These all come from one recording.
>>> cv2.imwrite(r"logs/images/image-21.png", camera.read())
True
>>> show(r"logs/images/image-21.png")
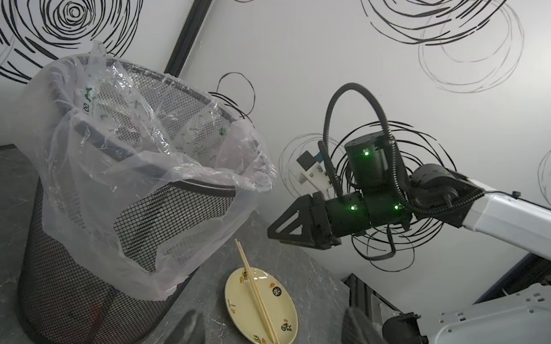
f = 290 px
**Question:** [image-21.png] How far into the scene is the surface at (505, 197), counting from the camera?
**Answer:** 38.6cm

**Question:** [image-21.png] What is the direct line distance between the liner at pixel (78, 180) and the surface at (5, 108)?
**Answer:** 45.6cm

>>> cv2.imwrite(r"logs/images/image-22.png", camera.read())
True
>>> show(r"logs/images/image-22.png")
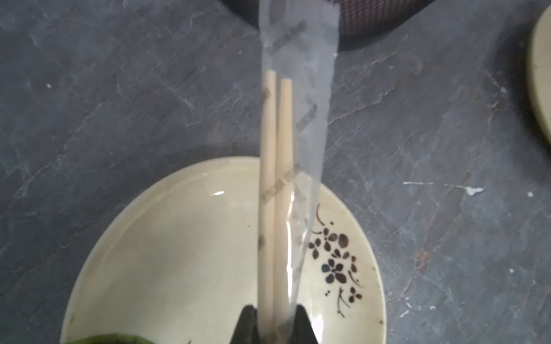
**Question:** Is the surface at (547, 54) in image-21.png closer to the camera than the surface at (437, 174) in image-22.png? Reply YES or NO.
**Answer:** NO

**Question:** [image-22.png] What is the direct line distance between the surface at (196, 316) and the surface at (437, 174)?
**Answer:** 17.4cm

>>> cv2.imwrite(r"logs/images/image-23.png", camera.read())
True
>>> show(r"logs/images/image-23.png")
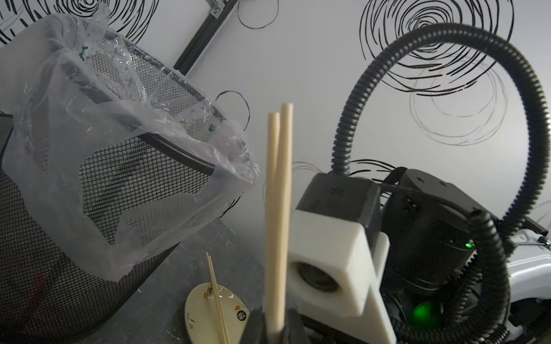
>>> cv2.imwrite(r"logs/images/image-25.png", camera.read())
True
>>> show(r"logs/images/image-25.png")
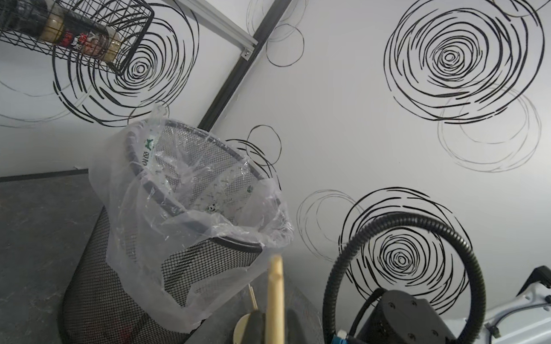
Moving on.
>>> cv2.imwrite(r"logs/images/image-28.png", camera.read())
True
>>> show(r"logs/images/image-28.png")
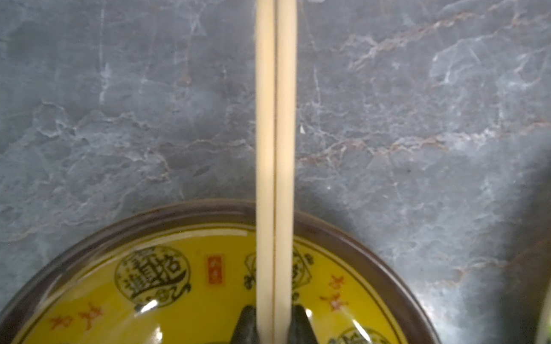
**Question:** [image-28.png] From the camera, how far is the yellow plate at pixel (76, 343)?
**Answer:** 9.2cm

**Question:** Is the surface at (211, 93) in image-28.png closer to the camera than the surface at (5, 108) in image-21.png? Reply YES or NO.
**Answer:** YES

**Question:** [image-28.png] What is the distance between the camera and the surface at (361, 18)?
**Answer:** 10.0cm

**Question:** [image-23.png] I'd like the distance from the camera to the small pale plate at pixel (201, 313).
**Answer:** 48.9cm

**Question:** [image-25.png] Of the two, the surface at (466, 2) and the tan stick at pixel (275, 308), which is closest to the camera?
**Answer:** the tan stick at pixel (275, 308)

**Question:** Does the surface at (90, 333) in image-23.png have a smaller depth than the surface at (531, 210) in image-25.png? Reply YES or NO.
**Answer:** YES

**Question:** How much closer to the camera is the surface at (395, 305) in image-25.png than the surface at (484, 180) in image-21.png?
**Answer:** 40.6cm

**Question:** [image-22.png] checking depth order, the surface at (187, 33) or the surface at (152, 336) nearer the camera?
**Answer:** the surface at (152, 336)

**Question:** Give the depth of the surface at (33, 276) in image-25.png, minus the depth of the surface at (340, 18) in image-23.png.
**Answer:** -30.0cm

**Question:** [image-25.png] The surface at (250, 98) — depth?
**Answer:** 87.3cm

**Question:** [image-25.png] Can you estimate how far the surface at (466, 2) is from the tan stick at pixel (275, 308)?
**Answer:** 83.7cm

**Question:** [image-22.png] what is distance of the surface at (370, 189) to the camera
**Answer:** 18.5cm

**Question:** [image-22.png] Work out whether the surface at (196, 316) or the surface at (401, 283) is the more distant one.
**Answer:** the surface at (401, 283)

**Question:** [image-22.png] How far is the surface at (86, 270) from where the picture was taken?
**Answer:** 12.2cm

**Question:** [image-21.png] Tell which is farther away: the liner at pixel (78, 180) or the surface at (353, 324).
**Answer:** the liner at pixel (78, 180)

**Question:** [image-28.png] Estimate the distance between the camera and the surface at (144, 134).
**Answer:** 9.5cm

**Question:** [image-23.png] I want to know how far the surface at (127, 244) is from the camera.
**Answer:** 24.9cm

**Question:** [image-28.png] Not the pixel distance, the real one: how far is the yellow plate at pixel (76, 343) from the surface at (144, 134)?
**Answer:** 6.5cm

